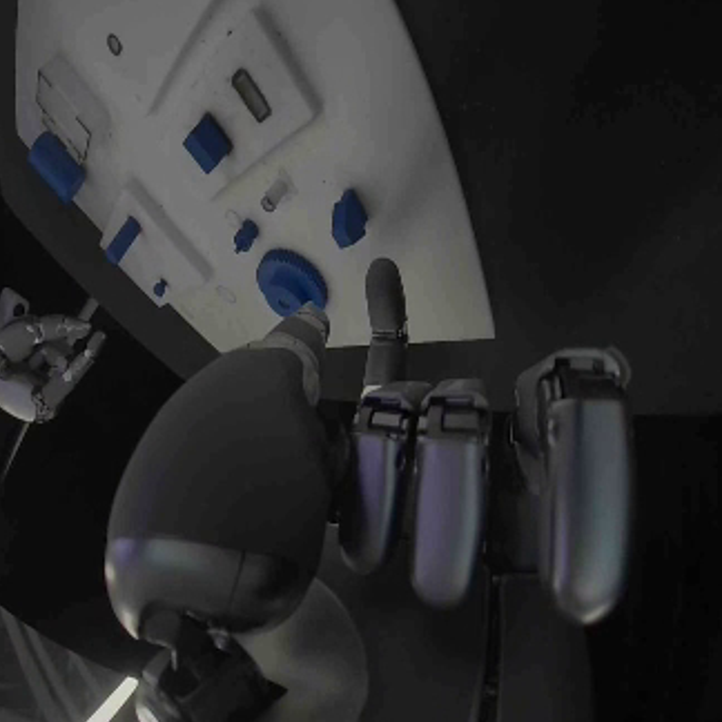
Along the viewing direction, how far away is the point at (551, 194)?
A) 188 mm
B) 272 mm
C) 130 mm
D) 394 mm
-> C
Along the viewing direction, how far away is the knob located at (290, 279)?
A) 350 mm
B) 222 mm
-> B
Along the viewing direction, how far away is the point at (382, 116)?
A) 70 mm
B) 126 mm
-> B
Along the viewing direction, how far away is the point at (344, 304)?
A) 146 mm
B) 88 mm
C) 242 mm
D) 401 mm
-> C
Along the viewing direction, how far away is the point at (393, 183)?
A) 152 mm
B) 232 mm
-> A
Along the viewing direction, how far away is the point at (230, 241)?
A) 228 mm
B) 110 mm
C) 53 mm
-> A
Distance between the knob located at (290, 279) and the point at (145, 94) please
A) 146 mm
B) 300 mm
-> A
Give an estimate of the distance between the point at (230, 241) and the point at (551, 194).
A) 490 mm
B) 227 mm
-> B
